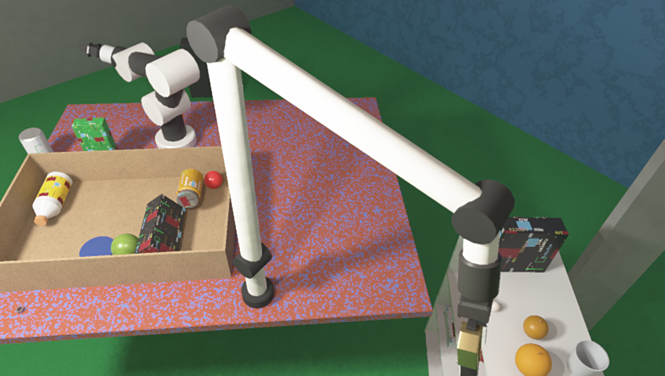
the ball @ (x=212, y=179) / the bottle @ (x=51, y=197) distance: 0.4 m
the box @ (x=161, y=226) / the coaster @ (x=96, y=247) distance: 0.2 m
the spot at pixel (x=93, y=164) / the spot at pixel (x=173, y=244) distance: 0.4 m
the spot at pixel (x=180, y=66) / the spot at pixel (x=107, y=242) distance: 0.5 m
the spot at pixel (x=274, y=88) / the spot at pixel (x=382, y=355) distance: 1.5 m
